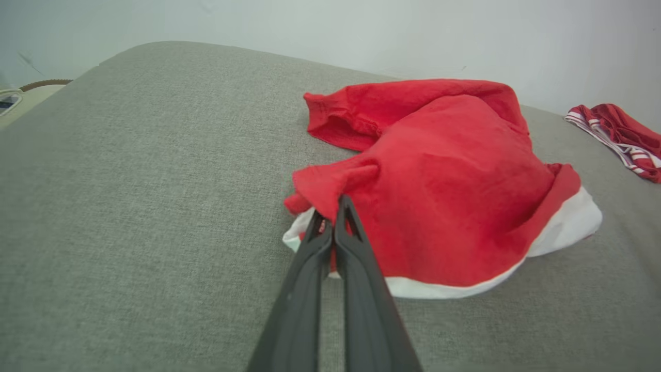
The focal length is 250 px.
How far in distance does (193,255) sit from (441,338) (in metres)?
0.15

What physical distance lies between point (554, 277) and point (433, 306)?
0.11 metres

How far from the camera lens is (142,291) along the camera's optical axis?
0.13 m

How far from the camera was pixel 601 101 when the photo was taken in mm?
560

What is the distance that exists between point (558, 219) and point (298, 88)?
0.845ft

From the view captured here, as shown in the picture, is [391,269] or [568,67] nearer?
[391,269]

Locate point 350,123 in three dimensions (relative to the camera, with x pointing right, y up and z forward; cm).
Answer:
(1.9, 4.7, 21.4)

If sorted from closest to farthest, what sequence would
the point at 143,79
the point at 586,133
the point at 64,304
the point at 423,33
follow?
the point at 64,304
the point at 143,79
the point at 586,133
the point at 423,33

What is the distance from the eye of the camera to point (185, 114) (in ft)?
0.74

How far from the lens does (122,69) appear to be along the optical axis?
0.907 feet

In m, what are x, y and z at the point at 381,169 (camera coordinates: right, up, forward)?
(0.029, 0.005, 0.139)

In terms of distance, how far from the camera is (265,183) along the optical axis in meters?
0.19

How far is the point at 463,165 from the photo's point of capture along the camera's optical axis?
141mm

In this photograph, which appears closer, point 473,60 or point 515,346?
point 515,346

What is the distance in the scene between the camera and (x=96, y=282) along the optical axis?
0.428ft

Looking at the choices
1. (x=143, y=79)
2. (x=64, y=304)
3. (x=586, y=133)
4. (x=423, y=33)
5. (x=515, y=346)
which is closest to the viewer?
(x=64, y=304)

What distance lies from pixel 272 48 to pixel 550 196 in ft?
1.66

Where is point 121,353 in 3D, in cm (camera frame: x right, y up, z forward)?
(-10.1, -8.5, 11.6)

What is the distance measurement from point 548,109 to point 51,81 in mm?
1136

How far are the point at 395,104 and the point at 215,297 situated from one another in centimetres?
19.0

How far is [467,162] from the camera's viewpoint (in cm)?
14.2

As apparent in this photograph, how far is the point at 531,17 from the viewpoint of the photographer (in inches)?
17.84

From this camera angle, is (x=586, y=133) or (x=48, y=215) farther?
(x=586, y=133)
